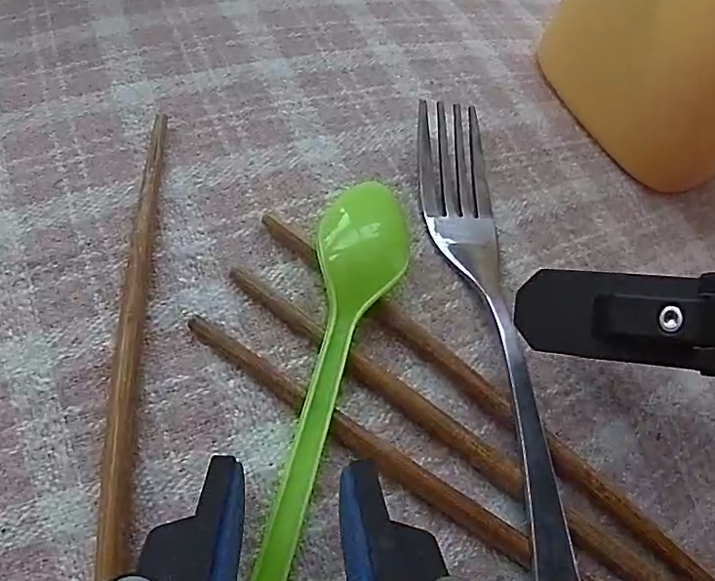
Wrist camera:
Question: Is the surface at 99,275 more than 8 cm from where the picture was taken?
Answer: yes

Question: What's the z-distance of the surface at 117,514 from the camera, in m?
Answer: 0.105 m

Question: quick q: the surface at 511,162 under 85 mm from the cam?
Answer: no

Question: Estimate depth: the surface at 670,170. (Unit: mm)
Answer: 205 mm

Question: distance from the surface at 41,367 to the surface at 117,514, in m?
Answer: 0.038 m

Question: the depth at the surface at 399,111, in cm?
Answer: 19.1 cm

